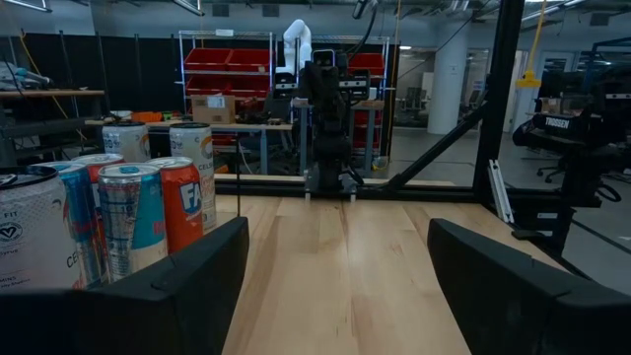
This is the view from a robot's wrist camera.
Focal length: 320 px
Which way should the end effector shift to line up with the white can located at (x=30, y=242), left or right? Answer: The answer is left.
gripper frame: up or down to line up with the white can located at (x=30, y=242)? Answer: It's down.
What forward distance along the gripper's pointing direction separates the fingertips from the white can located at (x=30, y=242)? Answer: That'd be 61 millimetres.
